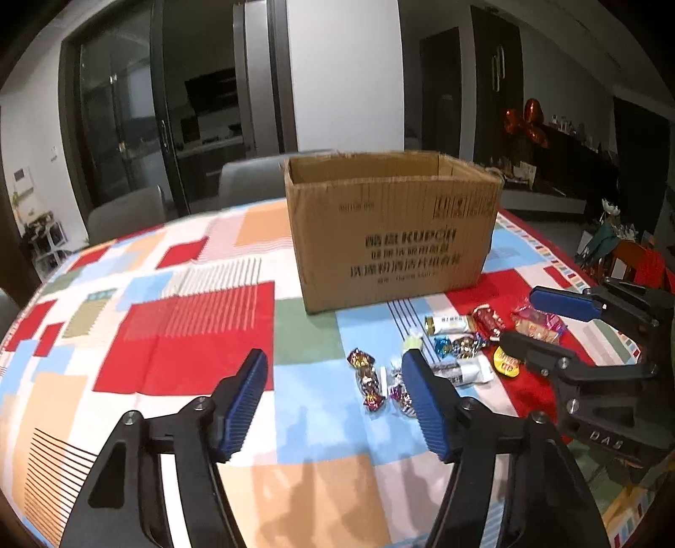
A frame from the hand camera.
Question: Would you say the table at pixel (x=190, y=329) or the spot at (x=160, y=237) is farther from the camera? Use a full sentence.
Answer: Given the table at pixel (x=190, y=329) and the spot at (x=160, y=237), the farther one from the lens is the spot at (x=160, y=237).

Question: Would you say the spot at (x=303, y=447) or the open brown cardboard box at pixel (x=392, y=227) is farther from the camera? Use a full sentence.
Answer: Given the spot at (x=303, y=447) and the open brown cardboard box at pixel (x=392, y=227), the farther one from the lens is the open brown cardboard box at pixel (x=392, y=227).

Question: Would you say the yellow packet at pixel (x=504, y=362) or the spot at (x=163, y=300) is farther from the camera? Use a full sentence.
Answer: Given the yellow packet at pixel (x=504, y=362) and the spot at (x=163, y=300), the farther one from the lens is the spot at (x=163, y=300).

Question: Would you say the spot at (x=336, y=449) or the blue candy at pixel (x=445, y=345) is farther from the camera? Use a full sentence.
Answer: Given the spot at (x=336, y=449) and the blue candy at pixel (x=445, y=345), the farther one from the lens is the blue candy at pixel (x=445, y=345).

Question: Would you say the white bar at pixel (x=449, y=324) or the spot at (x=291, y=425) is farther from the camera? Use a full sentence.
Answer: Given the white bar at pixel (x=449, y=324) and the spot at (x=291, y=425), the farther one from the lens is the white bar at pixel (x=449, y=324).

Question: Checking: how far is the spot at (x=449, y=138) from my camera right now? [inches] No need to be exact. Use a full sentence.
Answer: Along the camera's viewing axis, the spot at (x=449, y=138) is 94 inches out.

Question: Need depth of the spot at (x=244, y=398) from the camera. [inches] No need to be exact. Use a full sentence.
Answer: In camera coordinates, the spot at (x=244, y=398) has a depth of 3 inches.

